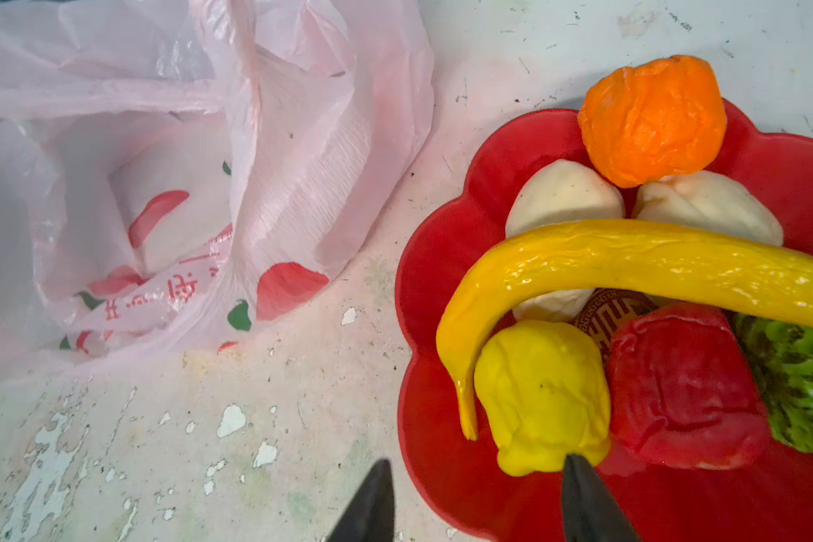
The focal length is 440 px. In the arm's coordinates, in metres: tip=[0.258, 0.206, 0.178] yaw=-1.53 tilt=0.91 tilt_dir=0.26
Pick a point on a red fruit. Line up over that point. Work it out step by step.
Red fruit: pixel (689, 406)
Where the gripper would land: (534, 454)
Error right in the image: about 0.065 m
Error up in the image: about 0.016 m
Image right, in the arm's axes = (cos(yaw), sin(yaw)) = (cos(-1.53), sin(-1.53)) = (0.041, -0.999)
Image up, in the arm's axes = (-sin(yaw), cos(yaw)) = (0.999, 0.041)
Move = error right * image right + error up * image up = 0.065 * (0.041, -0.999) + 0.016 * (0.999, 0.041) = (0.019, -0.064) m
Target = tip + move = (0.258, 0.206) + (0.019, -0.064) = (0.277, 0.142) m
Length of the move = sqrt(0.019^2 + (-0.064)^2) = 0.067 m
Lined up before the move (within 0.02 m)? 0.067 >= 0.02, so no
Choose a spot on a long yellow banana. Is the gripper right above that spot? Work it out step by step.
Long yellow banana: pixel (654, 258)
Where the gripper would land: (534, 454)
Error right in the image: about 0.057 m
Error up in the image: about 0.068 m
Image right, in the arm's axes = (cos(yaw), sin(yaw)) = (cos(-1.53), sin(-1.53)) = (0.041, -0.999)
Image up, in the arm's axes = (-sin(yaw), cos(yaw)) = (0.999, 0.041)
Move = error right * image right + error up * image up = 0.057 * (0.041, -0.999) + 0.068 * (0.999, 0.041) = (0.070, -0.054) m
Target = tip + move = (0.258, 0.206) + (0.070, -0.054) = (0.328, 0.152) m
Length of the move = sqrt(0.070^2 + (-0.054)^2) = 0.088 m
Lined up (within 0.02 m)? 0.088 >= 0.02, so no
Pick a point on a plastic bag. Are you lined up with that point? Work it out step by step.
Plastic bag: pixel (24, 104)
Where the gripper would land: (534, 454)
Error right in the image: about -0.269 m
Error up in the image: about 0.171 m
Image right, in the arm's axes = (cos(yaw), sin(yaw)) = (cos(-1.53), sin(-1.53)) = (0.041, -0.999)
Image up, in the arm's axes = (-sin(yaw), cos(yaw)) = (0.999, 0.041)
Move = error right * image right + error up * image up = -0.269 * (0.041, -0.999) + 0.171 * (0.999, 0.041) = (0.160, 0.276) m
Target = tip + move = (0.258, 0.206) + (0.160, 0.276) = (0.418, 0.482) m
Length of the move = sqrt(0.160^2 + 0.276^2) = 0.319 m
Lined up (within 0.02 m)? 0.319 >= 0.02, so no
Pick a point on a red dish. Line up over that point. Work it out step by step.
Red dish: pixel (801, 525)
Where the gripper would land: (534, 454)
Error right in the image: about 0.107 m
Error up in the image: about -0.027 m
Image right, in the arm's axes = (cos(yaw), sin(yaw)) = (cos(-1.53), sin(-1.53)) = (0.041, -0.999)
Image up, in the arm's axes = (-sin(yaw), cos(yaw)) = (0.999, 0.041)
Move = error right * image right + error up * image up = 0.107 * (0.041, -0.999) + (-0.027) * (0.999, 0.041) = (-0.023, -0.108) m
Target = tip + move = (0.258, 0.206) + (-0.023, -0.108) = (0.235, 0.098) m
Length of the move = sqrt((-0.023)^2 + (-0.108)^2) = 0.110 m
Lined up before the move (within 0.02 m)? 0.110 >= 0.02, so no
